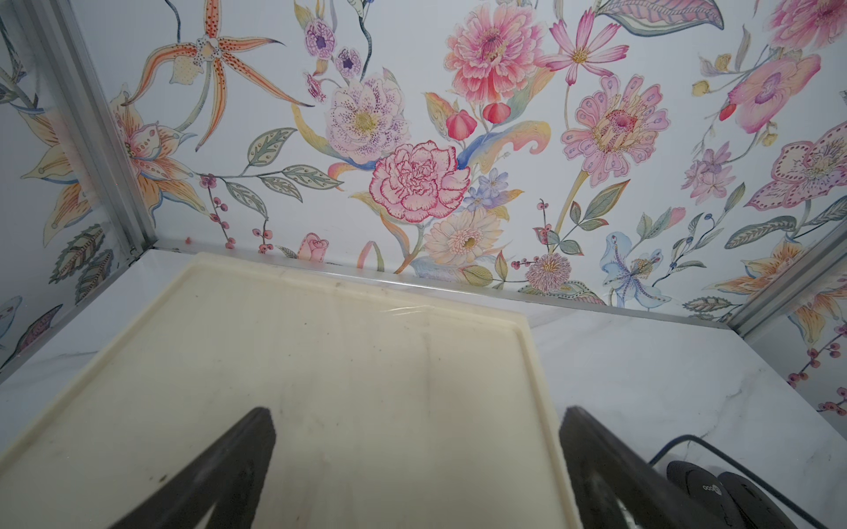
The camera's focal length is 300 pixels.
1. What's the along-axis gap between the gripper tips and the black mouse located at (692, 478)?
approximately 13 centimetres
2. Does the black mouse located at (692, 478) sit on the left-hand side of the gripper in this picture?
no
